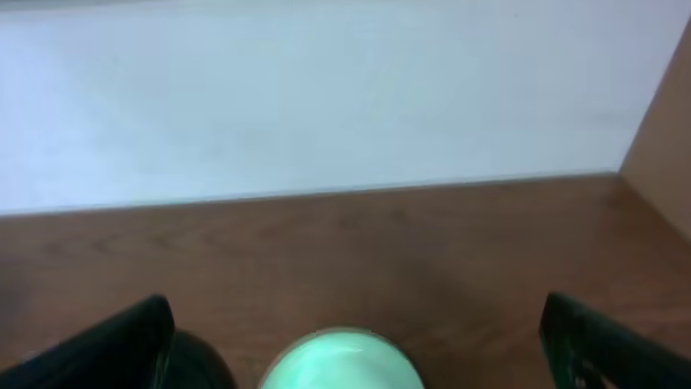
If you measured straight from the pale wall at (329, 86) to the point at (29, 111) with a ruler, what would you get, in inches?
About 19.0 inches.
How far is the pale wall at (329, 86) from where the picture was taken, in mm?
It's about 600 millimetres away.
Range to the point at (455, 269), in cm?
56.3 centimetres, roughly.
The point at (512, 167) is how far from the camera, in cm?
Close to 71.6 centimetres.
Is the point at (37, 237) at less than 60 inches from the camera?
Yes
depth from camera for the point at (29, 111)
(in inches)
Around 23.5 inches.
